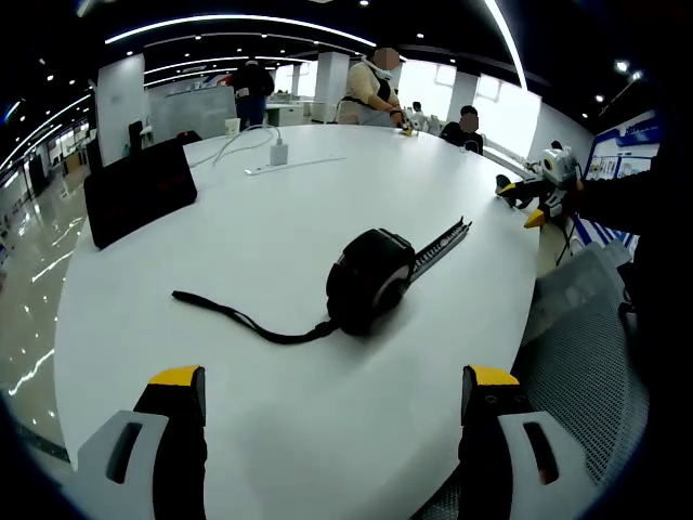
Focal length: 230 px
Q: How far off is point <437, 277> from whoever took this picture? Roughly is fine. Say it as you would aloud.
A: twenty-nine centimetres
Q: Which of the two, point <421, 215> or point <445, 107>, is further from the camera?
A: point <445, 107>
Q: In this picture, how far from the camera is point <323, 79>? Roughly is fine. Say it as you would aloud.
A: four hundred sixty-two centimetres
